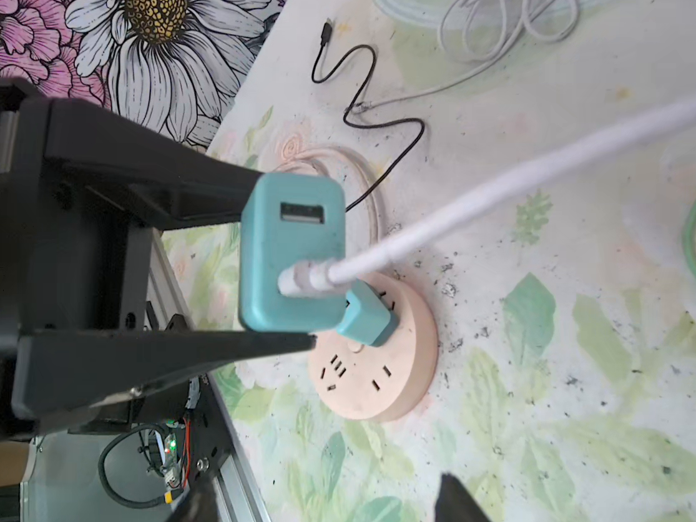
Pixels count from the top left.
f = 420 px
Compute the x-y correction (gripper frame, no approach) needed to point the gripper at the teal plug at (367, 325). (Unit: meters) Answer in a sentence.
The sideways and vertical offset from the gripper's axis to the teal plug at (367, 325) is 0.029 m to the right and 0.066 m down.

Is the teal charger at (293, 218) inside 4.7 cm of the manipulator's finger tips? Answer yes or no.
no

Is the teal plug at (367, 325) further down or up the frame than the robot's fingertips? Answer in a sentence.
The teal plug at (367, 325) is further up in the frame.

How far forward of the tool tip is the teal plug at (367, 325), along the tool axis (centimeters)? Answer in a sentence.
The forward offset of the teal plug at (367, 325) from the gripper's fingertips along the gripper's axis is 15.7 cm.

